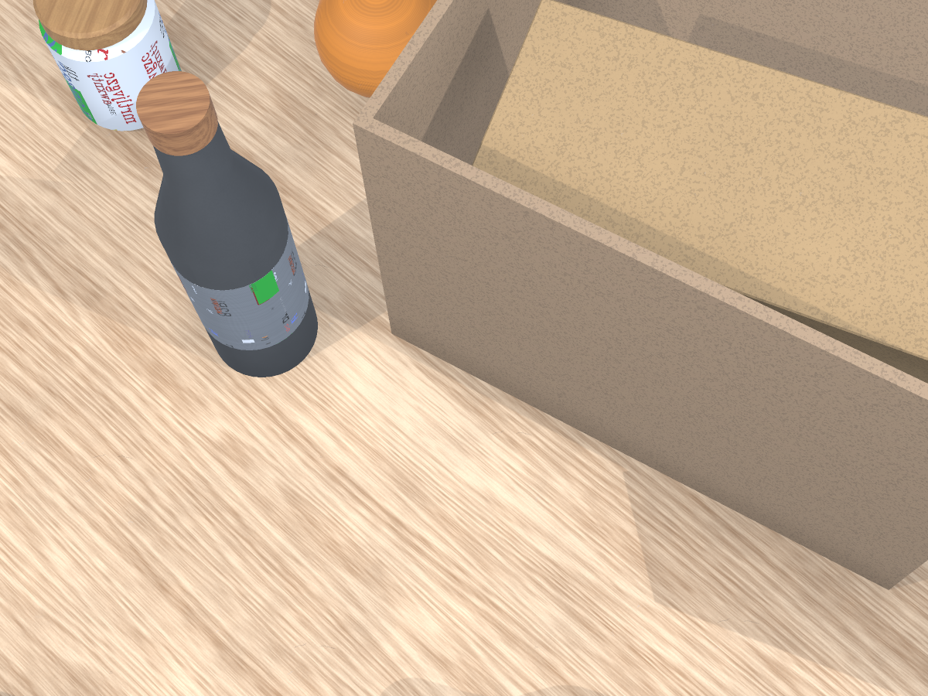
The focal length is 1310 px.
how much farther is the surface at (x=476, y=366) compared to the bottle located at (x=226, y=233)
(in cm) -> 12.4 cm
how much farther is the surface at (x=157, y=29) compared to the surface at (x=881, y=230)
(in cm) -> 21.5 cm
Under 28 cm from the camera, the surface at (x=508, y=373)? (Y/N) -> N
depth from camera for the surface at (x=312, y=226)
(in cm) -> 76.9 cm
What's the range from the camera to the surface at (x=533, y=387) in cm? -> 69.7 cm
